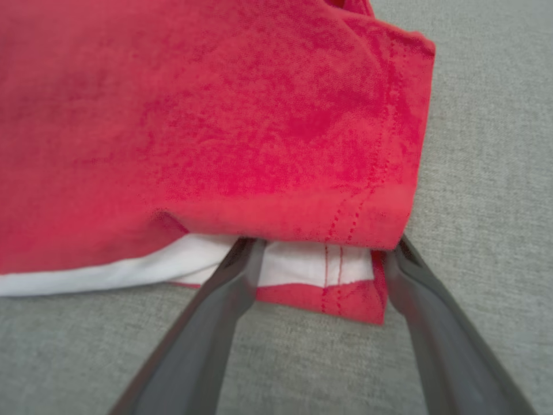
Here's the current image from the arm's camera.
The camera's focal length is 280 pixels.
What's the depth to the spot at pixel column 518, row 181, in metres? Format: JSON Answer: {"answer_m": 0.107}
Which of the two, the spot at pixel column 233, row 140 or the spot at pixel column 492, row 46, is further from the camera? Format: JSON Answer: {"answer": "spot at pixel column 492, row 46"}
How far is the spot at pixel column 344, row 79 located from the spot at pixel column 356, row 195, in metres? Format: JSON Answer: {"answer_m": 0.051}
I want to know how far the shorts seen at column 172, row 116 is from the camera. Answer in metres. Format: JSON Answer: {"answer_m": 0.125}
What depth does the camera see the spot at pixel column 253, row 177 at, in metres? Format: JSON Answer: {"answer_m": 0.117}
